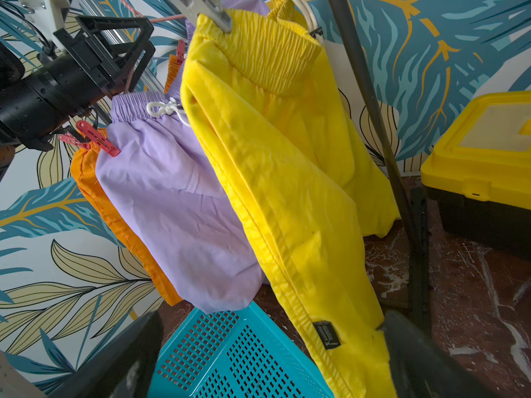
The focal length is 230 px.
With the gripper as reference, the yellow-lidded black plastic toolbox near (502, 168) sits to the right.
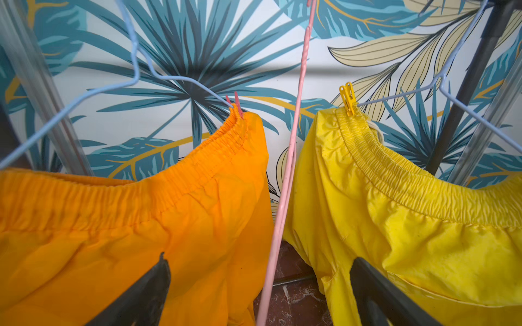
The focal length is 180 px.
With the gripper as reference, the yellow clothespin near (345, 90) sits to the right.
